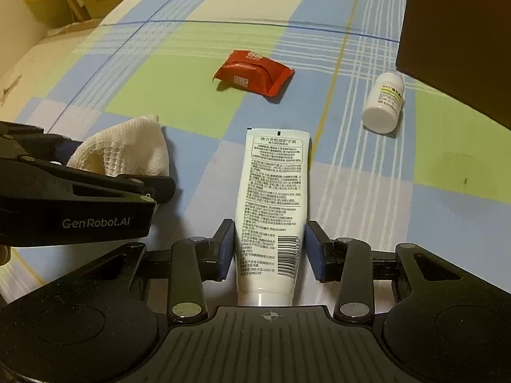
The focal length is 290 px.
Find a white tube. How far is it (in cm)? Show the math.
Position in the image: (271, 197)
Endpoints: (235, 215), (306, 219)
Apparent span = sqrt((306 - 235)^2 + (219 - 215)^2) = 71 px
Physical span ≈ 3.6 cm
Distance = focal length * physical span / apparent span = 290 * 3.6 / 71 = 14.7 cm
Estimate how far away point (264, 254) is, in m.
0.13
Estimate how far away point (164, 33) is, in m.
0.33
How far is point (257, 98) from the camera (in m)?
0.24
